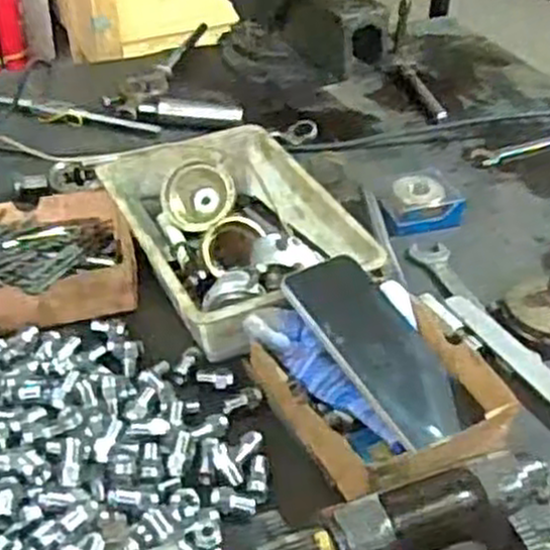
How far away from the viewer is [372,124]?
964 millimetres

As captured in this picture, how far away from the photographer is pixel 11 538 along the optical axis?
47.3 cm

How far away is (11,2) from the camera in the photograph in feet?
7.214

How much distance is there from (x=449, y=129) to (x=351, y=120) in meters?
0.115

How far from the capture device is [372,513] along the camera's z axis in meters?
0.345

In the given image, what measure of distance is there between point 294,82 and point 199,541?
2.190ft

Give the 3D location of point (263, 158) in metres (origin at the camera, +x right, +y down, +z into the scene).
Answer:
(-0.011, -0.114, 0.788)

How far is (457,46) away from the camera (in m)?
1.143

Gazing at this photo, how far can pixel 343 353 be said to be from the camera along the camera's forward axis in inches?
22.70

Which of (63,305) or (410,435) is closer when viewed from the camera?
(410,435)

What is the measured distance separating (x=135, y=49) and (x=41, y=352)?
5.756 ft

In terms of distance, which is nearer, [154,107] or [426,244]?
[426,244]

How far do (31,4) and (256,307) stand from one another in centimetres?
205.4

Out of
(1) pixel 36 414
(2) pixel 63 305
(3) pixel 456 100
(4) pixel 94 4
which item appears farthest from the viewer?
(4) pixel 94 4

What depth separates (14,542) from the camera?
0.471 meters

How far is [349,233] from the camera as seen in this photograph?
0.691 meters

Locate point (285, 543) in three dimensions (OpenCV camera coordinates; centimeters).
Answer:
(0.4, 10.8, 33.4)

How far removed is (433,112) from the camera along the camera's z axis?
977 mm

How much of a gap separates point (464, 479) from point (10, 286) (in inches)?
17.63

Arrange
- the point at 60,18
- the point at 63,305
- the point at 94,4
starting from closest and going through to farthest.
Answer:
the point at 63,305 < the point at 94,4 < the point at 60,18

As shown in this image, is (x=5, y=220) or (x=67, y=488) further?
(x=5, y=220)

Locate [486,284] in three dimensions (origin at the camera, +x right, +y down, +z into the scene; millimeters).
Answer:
(190, 8, 737)

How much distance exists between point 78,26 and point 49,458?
6.728 ft
